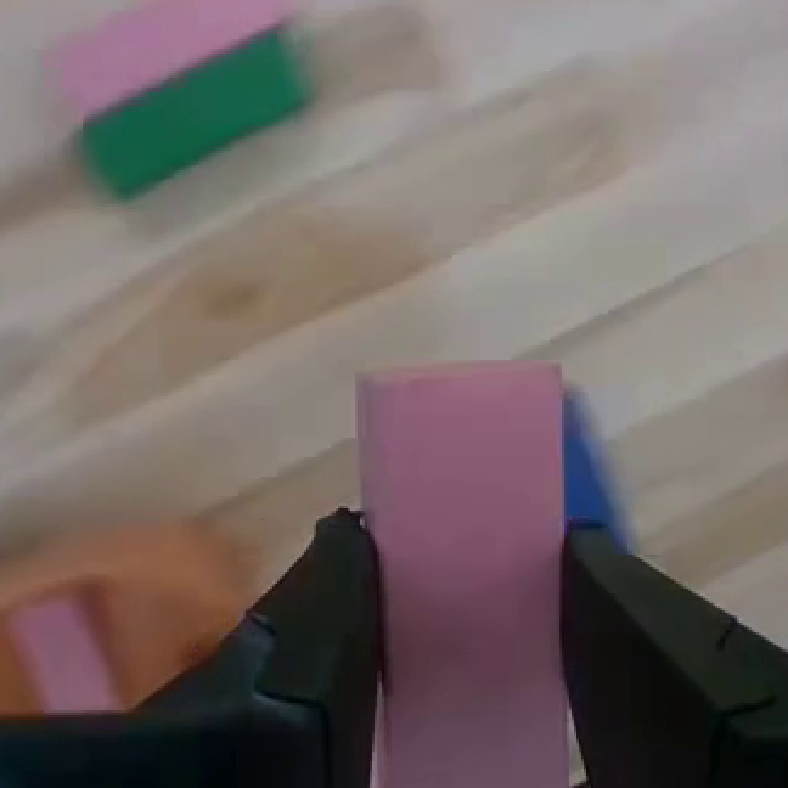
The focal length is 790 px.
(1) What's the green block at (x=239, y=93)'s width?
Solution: 2.5 cm.
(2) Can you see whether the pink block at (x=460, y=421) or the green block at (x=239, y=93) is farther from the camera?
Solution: The green block.
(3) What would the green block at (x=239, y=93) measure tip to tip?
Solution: 7.2 cm.
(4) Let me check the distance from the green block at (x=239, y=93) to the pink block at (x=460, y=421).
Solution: 18.8 cm.
